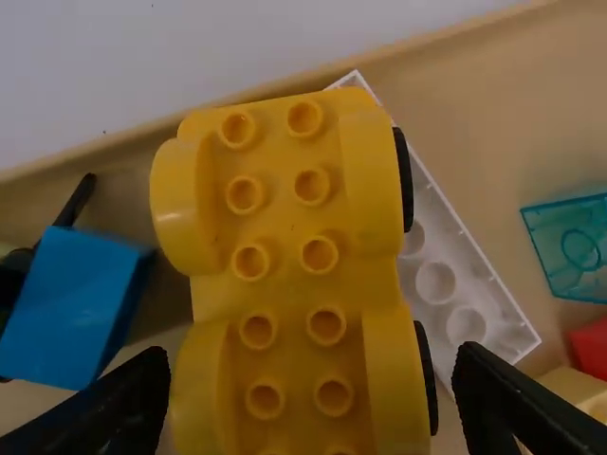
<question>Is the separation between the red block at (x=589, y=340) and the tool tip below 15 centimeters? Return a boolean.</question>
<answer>true</answer>
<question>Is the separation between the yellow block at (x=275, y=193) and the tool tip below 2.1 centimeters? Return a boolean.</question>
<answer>false</answer>
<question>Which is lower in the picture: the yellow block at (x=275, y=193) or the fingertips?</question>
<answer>the fingertips</answer>
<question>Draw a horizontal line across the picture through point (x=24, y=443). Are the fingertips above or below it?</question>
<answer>above</answer>
